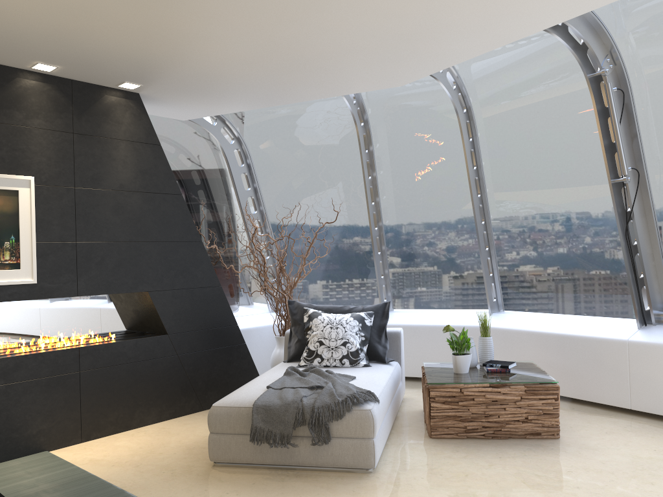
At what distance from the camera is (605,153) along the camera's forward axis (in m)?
4.66

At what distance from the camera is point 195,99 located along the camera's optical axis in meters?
5.28

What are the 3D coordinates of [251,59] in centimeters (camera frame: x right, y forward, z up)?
(-60, 430, 141)

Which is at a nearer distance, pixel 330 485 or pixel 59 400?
pixel 330 485

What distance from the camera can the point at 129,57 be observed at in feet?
13.6

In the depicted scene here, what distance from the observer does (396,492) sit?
339 centimetres

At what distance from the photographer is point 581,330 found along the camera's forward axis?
521 centimetres

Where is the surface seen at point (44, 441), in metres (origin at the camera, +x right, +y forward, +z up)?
(-2.17, 4.34, -1.46)

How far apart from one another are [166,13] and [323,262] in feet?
13.5

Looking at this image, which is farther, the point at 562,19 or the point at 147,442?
the point at 147,442

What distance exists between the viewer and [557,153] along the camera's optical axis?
535 centimetres

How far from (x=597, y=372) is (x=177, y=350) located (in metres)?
3.73

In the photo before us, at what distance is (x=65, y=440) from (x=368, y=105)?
428 cm

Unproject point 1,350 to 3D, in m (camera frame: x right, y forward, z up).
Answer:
(-2.57, 4.48, -0.80)

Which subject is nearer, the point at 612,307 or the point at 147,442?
the point at 147,442

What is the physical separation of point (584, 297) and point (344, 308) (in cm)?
235

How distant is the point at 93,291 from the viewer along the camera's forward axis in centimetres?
466

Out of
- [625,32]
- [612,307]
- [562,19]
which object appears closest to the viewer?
[562,19]

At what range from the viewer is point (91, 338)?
4.82 metres

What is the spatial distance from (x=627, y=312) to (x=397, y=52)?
3.19 m

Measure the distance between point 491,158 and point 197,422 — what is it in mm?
3860

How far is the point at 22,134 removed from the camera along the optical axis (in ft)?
14.1

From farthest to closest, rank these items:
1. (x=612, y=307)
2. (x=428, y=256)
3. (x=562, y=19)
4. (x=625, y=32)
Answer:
(x=428, y=256), (x=612, y=307), (x=625, y=32), (x=562, y=19)
